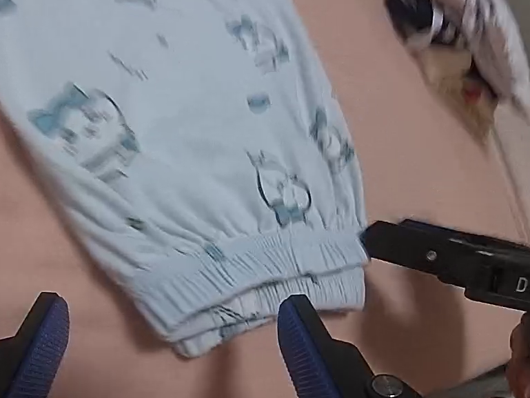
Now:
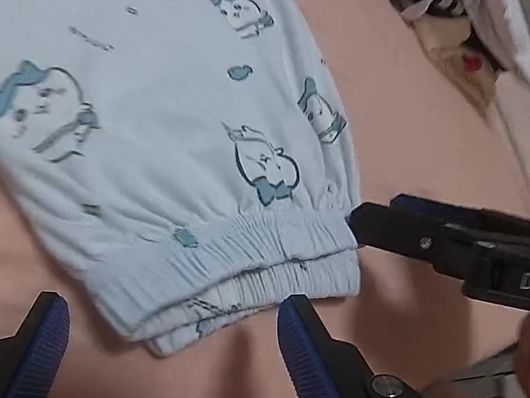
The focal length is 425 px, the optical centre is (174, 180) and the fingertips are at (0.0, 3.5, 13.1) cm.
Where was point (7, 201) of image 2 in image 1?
[53, 212]
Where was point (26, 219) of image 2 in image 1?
[71, 229]
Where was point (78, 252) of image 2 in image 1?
[124, 260]
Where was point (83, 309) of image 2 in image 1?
[119, 312]
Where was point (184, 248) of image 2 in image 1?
[214, 261]
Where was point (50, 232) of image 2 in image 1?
[99, 242]
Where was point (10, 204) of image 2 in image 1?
[55, 214]
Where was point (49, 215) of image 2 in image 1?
[98, 227]
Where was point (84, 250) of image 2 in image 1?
[130, 259]
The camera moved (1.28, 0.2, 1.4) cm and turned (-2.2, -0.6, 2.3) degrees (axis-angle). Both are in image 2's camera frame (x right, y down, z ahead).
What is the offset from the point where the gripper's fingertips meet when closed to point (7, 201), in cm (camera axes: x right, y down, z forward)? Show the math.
Match in image 1: (53, 212)
Lens distortion: too large to triangulate
Estimated depth ~ 13.6 cm
Right of the camera ~ -5.6 cm
Down from the camera ~ 0.7 cm
Offset = (right, down, depth) - fingertips = (-5.6, 0.7, 13.6) - (0.0, 3.5, 13.1) = (-5.6, -2.8, 0.5) cm
Is that point where the fingertips would close? no
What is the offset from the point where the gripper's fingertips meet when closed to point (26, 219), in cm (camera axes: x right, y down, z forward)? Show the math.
Match in image 1: (71, 229)
Lens distortion: too large to triangulate
Estimated depth ~ 13.8 cm
Right of the camera ~ -5.0 cm
Down from the camera ~ 1.3 cm
Offset = (right, down, depth) - fingertips = (-5.0, 1.3, 13.8) - (0.0, 3.5, 13.1) = (-5.0, -2.2, 0.7) cm
Is that point where the fingertips would close? no
